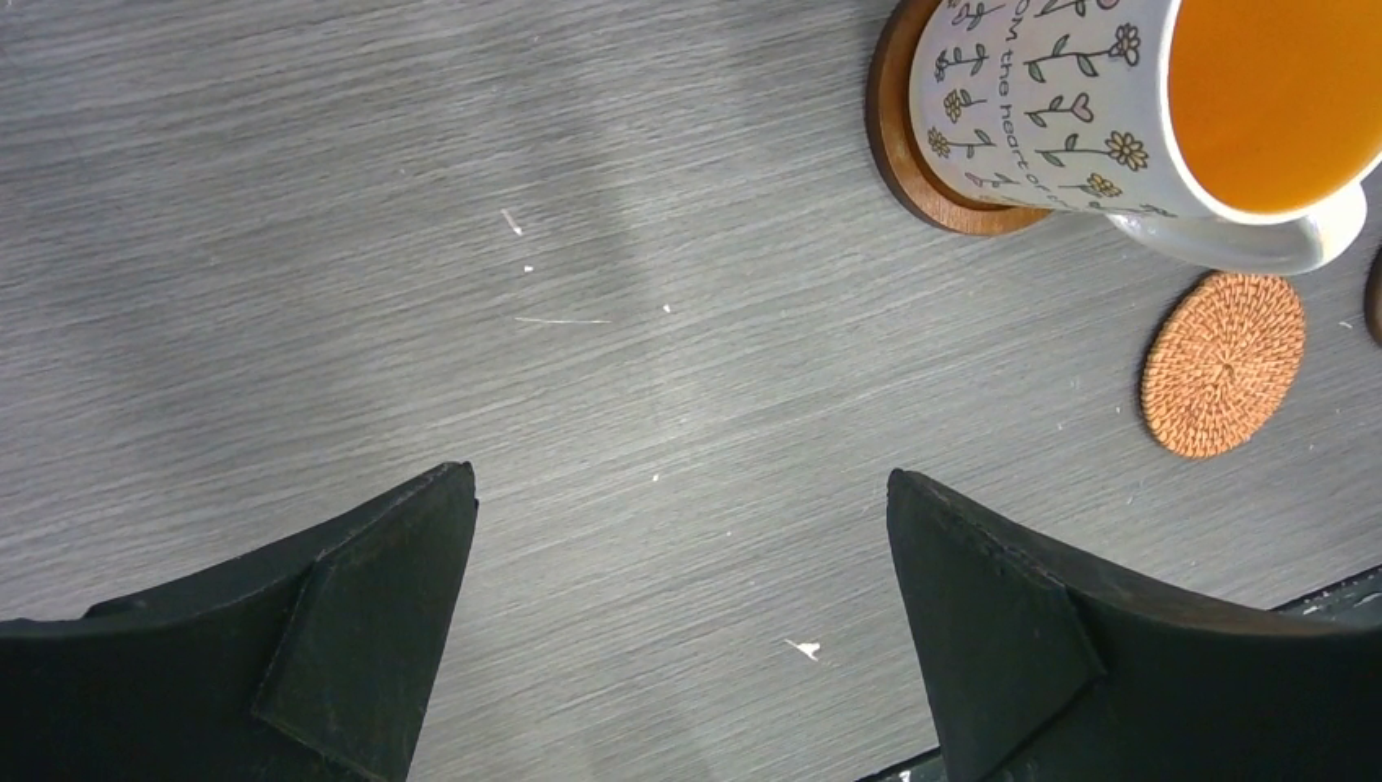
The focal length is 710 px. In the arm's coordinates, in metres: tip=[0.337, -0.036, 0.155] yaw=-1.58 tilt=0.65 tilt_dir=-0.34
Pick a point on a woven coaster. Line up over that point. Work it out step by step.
Woven coaster: at (1226, 354)
Spot straight below the gripper: (599, 352)
Error right in the picture ~ 0.316 m
Error up in the picture ~ -0.015 m
Picture right, in the arm's axes = (cos(yaw), sin(yaw)) = (cos(-1.58), sin(-1.58)) = (-0.009, -1.000)
Picture up, in the arm's axes = (-sin(yaw), cos(yaw)) = (1.000, -0.009)
Move = error right * picture right + error up * picture up = 0.316 * (-0.009, -1.000) + (-0.015) * (1.000, -0.009) = (-0.018, -0.316) m
Target = tip + move = (0.337, -0.036) + (-0.018, -0.316) = (0.319, -0.352) m
Length of the move = sqrt((-0.018)**2 + (-0.316)**2) = 0.317 m
Lined up to begin with (within 0.02 m)? 0.317 >= 0.02, so no
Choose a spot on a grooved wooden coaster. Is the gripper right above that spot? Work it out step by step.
Grooved wooden coaster: at (933, 202)
Spot straight below the gripper: (599, 352)
Error right in the picture ~ 0.135 m
Error up in the picture ~ 0.058 m
Picture right, in the arm's axes = (cos(yaw), sin(yaw)) = (cos(-1.58), sin(-1.58)) = (-0.009, -1.000)
Picture up, in the arm's axes = (-sin(yaw), cos(yaw)) = (1.000, -0.009)
Move = error right * picture right + error up * picture up = 0.135 * (-0.009, -1.000) + 0.058 * (1.000, -0.009) = (0.057, -0.136) m
Target = tip + move = (0.337, -0.036) + (0.057, -0.136) = (0.394, -0.172) m
Length of the move = sqrt(0.057**2 + (-0.136)**2) = 0.147 m
Lined up (within 0.02 m)? 0.147 >= 0.02, so no
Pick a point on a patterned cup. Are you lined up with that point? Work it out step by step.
Patterned cup: at (1043, 131)
Spot straight below the gripper: (599, 352)
Error right in the picture ~ 0.122 m
Error up in the picture ~ 0.078 m
Picture right, in the arm's axes = (cos(yaw), sin(yaw)) = (cos(-1.58), sin(-1.58)) = (-0.009, -1.000)
Picture up, in the arm's axes = (-sin(yaw), cos(yaw)) = (1.000, -0.009)
Move = error right * picture right + error up * picture up = 0.122 * (-0.009, -1.000) + 0.078 * (1.000, -0.009) = (0.077, -0.123) m
Target = tip + move = (0.337, -0.036) + (0.077, -0.123) = (0.414, -0.159) m
Length of the move = sqrt(0.077**2 + (-0.123)**2) = 0.145 m
Lined up (within 0.02 m)? 0.145 >= 0.02, so no
